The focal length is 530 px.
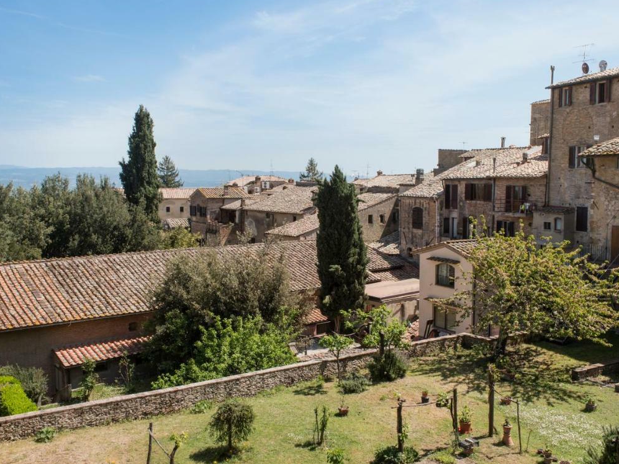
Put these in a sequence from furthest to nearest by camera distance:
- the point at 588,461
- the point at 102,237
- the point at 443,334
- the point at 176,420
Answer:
1. the point at 102,237
2. the point at 443,334
3. the point at 176,420
4. the point at 588,461

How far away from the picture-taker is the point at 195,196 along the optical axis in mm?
63848

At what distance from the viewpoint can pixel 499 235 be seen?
881 inches

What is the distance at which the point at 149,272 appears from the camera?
27731 mm

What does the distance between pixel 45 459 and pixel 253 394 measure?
6987 mm

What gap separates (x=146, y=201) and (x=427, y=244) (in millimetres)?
30968

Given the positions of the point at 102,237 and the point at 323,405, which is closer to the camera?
the point at 323,405

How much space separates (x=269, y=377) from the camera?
19.6 metres

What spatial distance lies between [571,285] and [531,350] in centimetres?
491

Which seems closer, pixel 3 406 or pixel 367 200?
pixel 3 406

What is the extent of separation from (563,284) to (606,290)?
1.78 meters

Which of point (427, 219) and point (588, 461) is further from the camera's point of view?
point (427, 219)

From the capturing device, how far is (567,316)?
63.9 feet

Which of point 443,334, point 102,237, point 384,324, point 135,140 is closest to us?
point 384,324

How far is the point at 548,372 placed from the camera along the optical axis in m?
20.7

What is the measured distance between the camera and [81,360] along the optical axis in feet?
72.7

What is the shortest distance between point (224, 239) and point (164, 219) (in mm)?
21650

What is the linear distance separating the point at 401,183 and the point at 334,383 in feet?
105

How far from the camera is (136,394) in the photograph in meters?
17.4

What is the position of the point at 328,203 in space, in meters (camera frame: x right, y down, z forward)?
(1.06, -1.64, 30.22)

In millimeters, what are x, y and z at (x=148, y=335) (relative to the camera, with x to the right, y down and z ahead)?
(-7091, 4586, 23850)

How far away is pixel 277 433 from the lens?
1561 cm

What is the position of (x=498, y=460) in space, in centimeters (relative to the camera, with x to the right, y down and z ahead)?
(482, 581, 1356)
